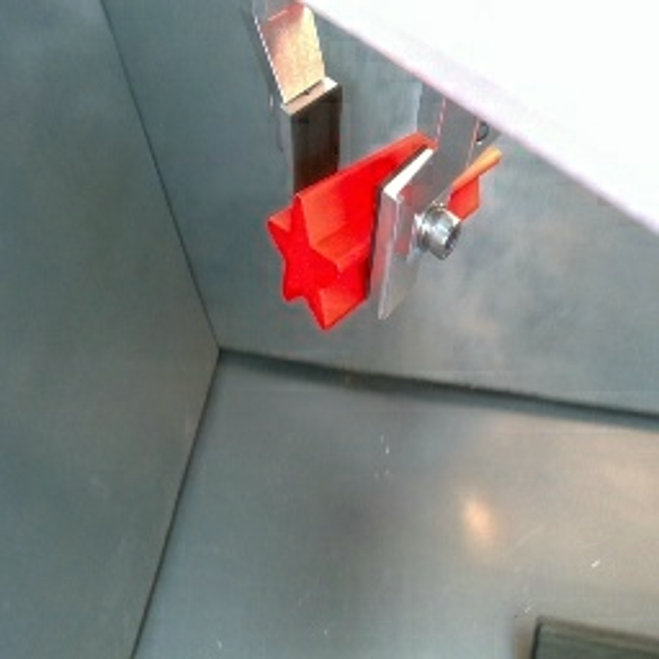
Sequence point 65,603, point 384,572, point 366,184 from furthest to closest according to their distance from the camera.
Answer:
point 384,572 → point 65,603 → point 366,184

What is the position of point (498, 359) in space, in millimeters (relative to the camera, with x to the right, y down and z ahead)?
(127, 14, 289)

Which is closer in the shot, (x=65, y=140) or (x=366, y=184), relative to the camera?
(x=366, y=184)

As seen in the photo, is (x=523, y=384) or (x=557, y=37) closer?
(x=557, y=37)

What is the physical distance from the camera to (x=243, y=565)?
24.1cm

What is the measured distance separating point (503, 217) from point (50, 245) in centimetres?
28.8

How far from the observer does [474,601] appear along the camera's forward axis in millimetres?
233

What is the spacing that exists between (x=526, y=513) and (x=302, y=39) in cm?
24.6

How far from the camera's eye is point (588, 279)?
281 mm

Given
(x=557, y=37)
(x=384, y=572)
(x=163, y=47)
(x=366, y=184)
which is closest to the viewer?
(x=557, y=37)

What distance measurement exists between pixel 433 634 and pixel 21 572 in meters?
0.210

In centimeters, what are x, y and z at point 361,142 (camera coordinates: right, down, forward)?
(2.8, -10.1, 28.5)

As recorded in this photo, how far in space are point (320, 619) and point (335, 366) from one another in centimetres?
13.2

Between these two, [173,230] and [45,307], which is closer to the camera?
[45,307]

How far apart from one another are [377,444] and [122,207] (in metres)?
0.211

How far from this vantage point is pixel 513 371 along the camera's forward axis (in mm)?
288

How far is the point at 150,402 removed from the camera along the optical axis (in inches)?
9.96

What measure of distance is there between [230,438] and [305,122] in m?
0.189

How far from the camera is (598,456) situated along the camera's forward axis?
0.277m

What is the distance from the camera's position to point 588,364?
28.4cm

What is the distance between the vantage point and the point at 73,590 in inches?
7.78

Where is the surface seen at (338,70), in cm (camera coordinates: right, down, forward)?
(1.2, -13.8, 28.2)

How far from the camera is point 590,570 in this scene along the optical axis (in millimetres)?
241
